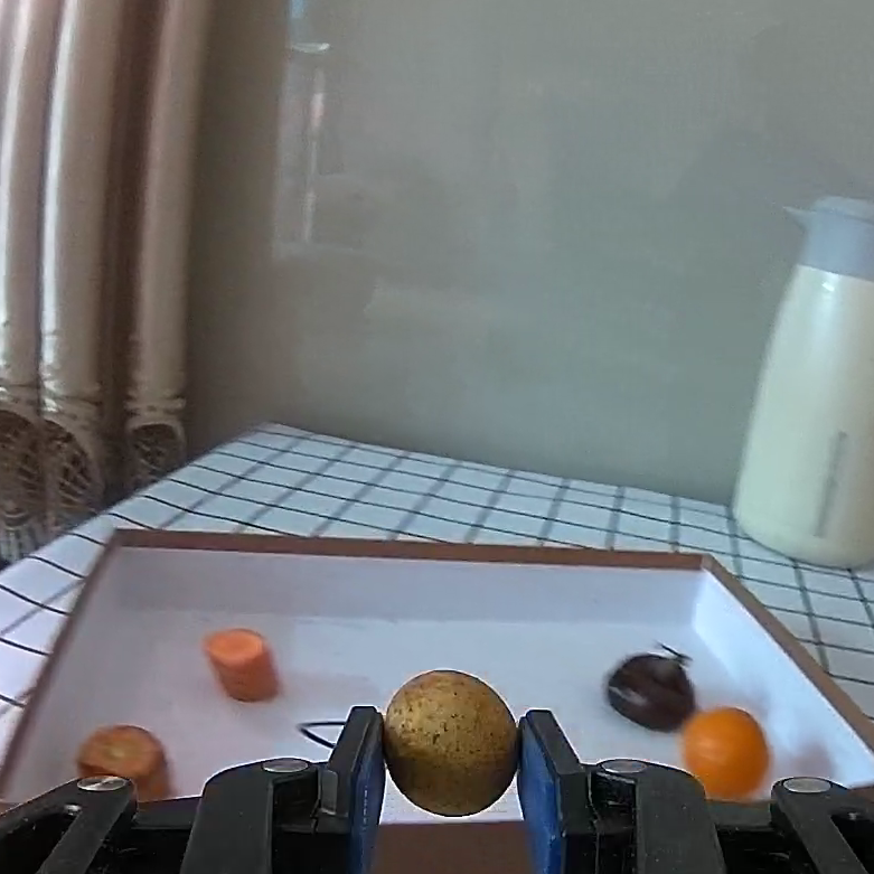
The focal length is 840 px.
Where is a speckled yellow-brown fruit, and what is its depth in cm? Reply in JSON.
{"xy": [450, 727], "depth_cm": 13.7}
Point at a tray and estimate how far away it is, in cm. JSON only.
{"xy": [350, 617], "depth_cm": 44.3}
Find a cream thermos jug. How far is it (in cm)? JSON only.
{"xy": [842, 384], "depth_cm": 54.6}
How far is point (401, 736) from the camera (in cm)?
13.8
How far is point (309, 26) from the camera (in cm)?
66.6
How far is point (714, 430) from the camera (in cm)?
69.7
